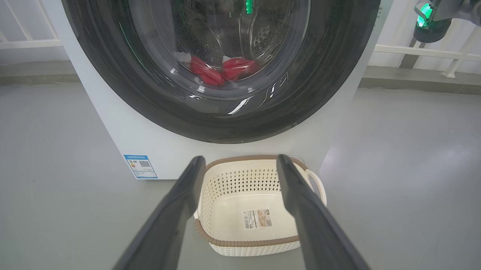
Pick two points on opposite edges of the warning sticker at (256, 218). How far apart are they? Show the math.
Actual size ≈ 7.5 cm
Edges: (243, 220), (270, 217)
Apparent size = √((270 - 243)² + (220 - 217)²) = 27 px
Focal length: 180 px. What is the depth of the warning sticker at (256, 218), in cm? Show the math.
Distance = focal length × actual size / apparent size = 180 × 7.5 / 27 = 50.0 cm
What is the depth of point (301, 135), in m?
0.463
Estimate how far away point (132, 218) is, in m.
0.503
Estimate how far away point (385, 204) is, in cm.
53.7
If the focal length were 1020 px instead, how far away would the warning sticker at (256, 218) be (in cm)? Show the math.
Distance = focal length × actual size / apparent size = 1020 × 7.5 / 27 = 283.3 cm
